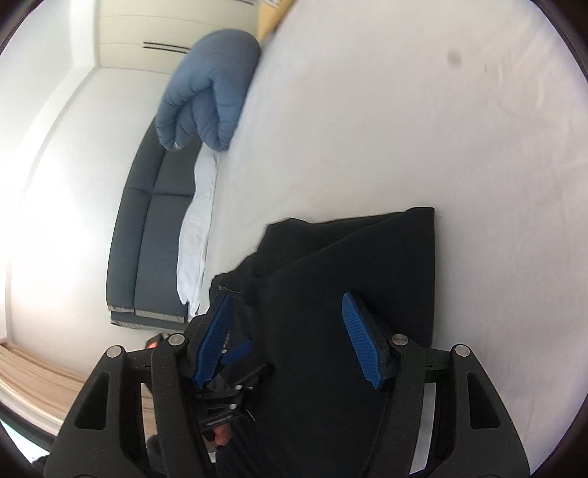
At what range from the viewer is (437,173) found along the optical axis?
0.427 ft

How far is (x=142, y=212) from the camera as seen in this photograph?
143.5cm

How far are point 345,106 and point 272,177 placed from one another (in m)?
0.22

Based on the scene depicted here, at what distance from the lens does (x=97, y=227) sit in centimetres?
145.9

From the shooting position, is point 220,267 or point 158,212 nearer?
point 220,267

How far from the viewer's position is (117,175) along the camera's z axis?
1.60 m

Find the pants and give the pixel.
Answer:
(349, 265)

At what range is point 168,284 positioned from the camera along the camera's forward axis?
1.43 m

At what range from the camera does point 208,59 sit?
2.286ft

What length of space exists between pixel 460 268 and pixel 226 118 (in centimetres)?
99.9

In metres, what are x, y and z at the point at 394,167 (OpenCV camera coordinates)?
(0.087, -0.063, 0.170)

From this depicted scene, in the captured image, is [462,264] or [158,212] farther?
[158,212]

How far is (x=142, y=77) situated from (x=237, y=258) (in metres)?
2.99

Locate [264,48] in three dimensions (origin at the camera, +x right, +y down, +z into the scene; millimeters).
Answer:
(-132, -986, 830)

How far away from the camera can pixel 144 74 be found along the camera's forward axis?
5.914 feet

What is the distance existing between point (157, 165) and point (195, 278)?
1113mm

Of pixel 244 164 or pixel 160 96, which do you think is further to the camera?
pixel 160 96

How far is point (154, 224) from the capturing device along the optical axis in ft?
4.83
